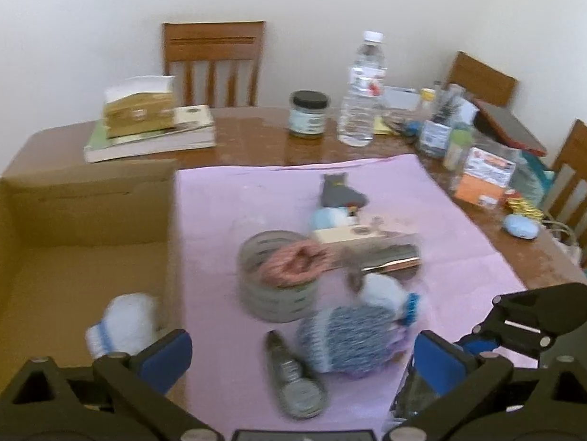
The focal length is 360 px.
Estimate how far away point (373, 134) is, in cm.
71.7
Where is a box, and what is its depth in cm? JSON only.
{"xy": [36, 265], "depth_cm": 33.6}
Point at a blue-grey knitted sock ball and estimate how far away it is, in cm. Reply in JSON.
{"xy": [351, 340], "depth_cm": 27.0}
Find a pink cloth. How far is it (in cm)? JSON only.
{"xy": [226, 205], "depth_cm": 46.9}
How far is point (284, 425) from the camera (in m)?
0.265
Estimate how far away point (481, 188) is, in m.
0.521
